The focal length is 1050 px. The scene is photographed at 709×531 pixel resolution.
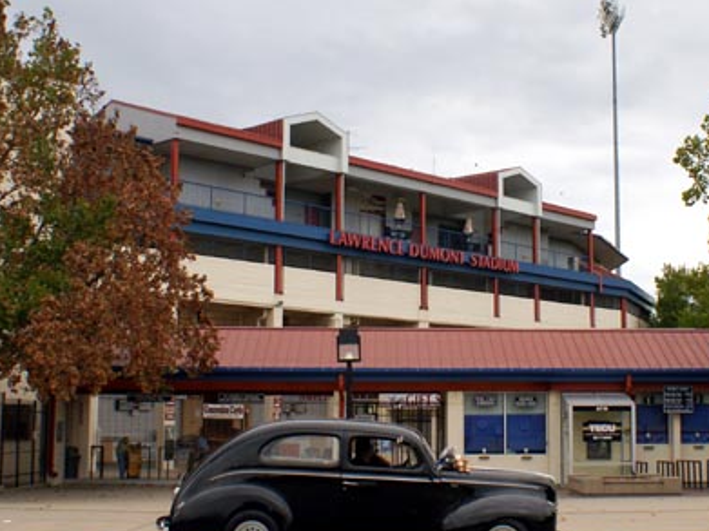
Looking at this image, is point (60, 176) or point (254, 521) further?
point (60, 176)

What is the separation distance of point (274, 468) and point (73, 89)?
14.8 metres

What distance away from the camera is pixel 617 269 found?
71455 millimetres

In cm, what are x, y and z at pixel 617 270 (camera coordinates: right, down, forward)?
(1803, 34, 7096)

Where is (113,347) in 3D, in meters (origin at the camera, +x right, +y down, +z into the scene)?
(-5.06, 1.74, 22.89)

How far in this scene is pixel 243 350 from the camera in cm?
2747

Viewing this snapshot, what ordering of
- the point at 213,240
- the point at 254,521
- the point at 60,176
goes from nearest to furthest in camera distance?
1. the point at 254,521
2. the point at 60,176
3. the point at 213,240

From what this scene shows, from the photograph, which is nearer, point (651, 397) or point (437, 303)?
point (651, 397)

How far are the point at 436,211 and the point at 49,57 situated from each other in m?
32.9

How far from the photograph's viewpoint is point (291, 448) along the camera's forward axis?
41.2 feet

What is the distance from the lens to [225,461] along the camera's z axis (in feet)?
41.1

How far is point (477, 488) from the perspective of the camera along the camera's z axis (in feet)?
40.7

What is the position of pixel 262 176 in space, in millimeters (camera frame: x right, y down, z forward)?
(-4072, -3943, 48165)

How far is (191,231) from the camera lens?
43.1 m

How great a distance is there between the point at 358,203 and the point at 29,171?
29226mm

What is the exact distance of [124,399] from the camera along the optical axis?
27731 mm

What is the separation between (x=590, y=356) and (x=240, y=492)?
632 inches

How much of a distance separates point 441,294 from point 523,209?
868 cm

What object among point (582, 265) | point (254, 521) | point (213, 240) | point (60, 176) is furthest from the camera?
point (582, 265)

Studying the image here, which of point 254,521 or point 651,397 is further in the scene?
point 651,397

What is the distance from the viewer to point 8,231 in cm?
2323

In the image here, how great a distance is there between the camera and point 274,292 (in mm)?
45011

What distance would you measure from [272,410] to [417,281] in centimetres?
2486
